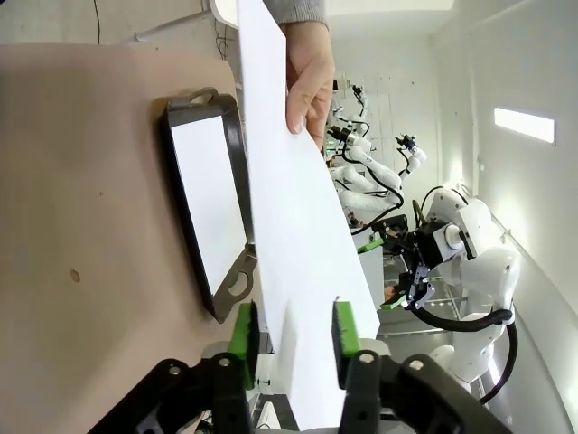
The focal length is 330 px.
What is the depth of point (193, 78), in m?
0.542
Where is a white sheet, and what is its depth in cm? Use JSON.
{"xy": [201, 151], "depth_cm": 56.7}
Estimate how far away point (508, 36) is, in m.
2.167
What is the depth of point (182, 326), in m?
0.481
